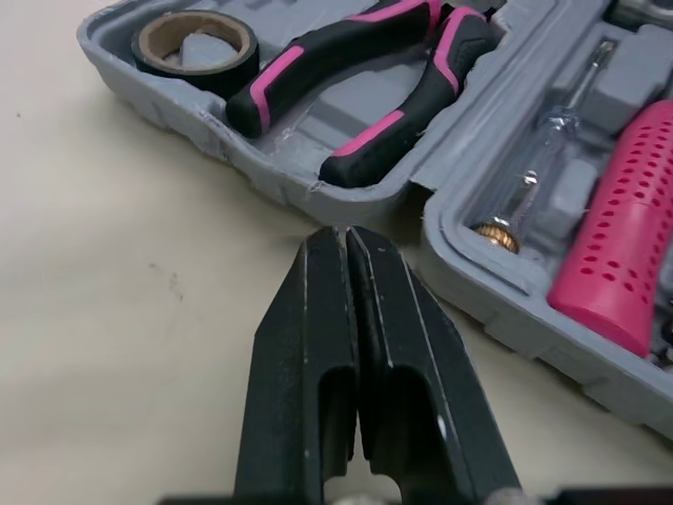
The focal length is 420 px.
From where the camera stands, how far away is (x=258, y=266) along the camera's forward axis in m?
0.119

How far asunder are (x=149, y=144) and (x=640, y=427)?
0.538ft

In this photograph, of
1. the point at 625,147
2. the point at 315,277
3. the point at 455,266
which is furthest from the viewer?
the point at 625,147

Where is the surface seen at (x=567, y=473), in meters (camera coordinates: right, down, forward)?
(0.052, 0.051, 0.092)

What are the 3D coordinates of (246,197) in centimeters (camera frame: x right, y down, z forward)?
(-2.8, -1.6, 12.9)

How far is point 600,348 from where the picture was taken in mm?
88

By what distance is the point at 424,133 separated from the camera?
0.127 metres

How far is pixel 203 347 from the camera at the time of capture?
11.0 centimetres

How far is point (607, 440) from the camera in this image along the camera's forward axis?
9.7 centimetres

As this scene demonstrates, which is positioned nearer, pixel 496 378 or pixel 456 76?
pixel 496 378

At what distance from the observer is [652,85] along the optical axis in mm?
144

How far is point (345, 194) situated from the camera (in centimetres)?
10.8

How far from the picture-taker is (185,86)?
12.9cm

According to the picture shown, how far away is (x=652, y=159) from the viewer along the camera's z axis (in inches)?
4.85

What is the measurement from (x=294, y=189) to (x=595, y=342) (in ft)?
0.264

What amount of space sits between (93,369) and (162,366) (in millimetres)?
18

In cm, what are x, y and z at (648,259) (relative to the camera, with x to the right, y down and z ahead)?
(7.9, 0.3, 10.3)

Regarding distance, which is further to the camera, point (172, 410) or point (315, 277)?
point (172, 410)

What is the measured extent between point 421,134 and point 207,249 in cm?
7.4

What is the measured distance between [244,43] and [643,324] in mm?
142

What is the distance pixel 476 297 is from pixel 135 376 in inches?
3.47

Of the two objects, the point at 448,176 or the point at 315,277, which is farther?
the point at 448,176

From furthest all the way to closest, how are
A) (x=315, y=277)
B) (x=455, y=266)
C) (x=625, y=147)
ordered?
(x=625, y=147), (x=455, y=266), (x=315, y=277)
